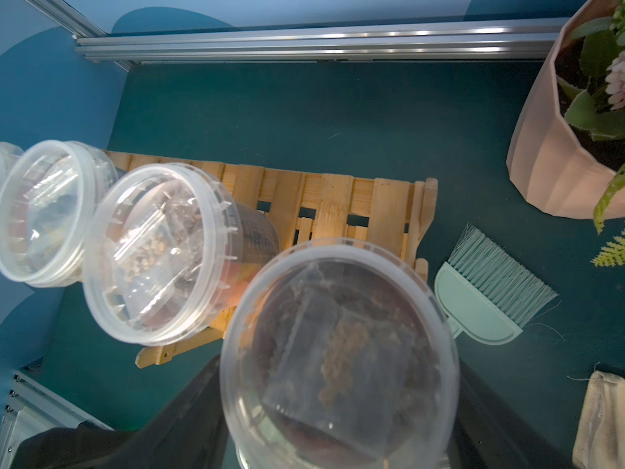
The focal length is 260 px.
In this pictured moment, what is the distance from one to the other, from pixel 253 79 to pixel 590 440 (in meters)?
0.732

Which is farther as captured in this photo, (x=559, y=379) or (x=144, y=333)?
(x=559, y=379)

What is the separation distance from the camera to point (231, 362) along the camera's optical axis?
80 millimetres

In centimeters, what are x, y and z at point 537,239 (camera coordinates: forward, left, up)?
(34.6, -31.4, -0.6)

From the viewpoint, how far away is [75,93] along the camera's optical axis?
0.612 meters

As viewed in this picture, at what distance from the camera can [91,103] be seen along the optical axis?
63.9 cm

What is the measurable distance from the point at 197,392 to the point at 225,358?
1.1 centimetres

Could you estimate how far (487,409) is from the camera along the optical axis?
66 mm

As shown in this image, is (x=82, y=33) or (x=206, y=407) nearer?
(x=206, y=407)

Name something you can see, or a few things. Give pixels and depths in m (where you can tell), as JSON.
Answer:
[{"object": "mint hand brush", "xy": [489, 296], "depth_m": 0.354}, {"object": "shelf", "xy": [338, 199], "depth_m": 0.156}, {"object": "seed container", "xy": [338, 349]}, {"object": "pink flowerpot", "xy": [554, 170], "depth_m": 0.246}]

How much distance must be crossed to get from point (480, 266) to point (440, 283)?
0.060 metres

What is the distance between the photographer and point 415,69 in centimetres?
42.6

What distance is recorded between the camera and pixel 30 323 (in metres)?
0.656

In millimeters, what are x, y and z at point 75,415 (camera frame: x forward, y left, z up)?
(583, 474, -338)

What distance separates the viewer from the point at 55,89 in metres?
0.582

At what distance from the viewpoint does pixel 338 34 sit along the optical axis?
401 mm

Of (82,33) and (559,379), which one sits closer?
(559,379)
